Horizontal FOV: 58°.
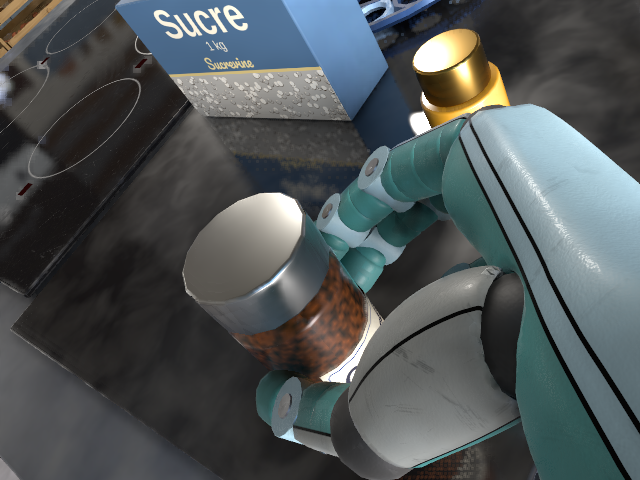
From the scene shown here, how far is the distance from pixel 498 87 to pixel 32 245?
42.1cm

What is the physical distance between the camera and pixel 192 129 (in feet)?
1.61

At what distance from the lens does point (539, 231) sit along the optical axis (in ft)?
0.32

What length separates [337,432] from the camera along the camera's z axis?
0.13 m

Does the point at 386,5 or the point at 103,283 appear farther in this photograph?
the point at 386,5

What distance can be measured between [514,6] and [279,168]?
0.620 feet

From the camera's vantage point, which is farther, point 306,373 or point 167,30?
point 167,30

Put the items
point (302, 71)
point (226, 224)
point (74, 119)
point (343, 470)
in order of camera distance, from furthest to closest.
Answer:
point (74, 119)
point (302, 71)
point (343, 470)
point (226, 224)

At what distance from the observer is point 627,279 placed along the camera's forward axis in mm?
79

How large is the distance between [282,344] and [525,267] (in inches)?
3.52

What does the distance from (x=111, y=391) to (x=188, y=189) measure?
0.16 meters

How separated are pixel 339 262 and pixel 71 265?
33.2 cm

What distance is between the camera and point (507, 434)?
212 mm

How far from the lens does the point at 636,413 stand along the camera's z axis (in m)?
0.07

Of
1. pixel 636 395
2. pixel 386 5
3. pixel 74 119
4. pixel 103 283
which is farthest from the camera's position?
pixel 74 119

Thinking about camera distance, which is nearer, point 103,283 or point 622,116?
point 622,116

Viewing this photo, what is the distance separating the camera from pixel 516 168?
0.11m

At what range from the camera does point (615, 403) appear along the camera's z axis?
0.07 metres

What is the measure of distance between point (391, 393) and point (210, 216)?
304 mm

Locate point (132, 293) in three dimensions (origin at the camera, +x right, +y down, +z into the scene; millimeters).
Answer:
(-125, 36, 382)

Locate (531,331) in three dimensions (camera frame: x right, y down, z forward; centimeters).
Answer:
(3.2, 1.4, 8.6)

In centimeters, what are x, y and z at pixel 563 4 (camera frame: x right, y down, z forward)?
(15.1, -14.6, 35.6)

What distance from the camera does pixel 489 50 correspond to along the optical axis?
1.188 feet
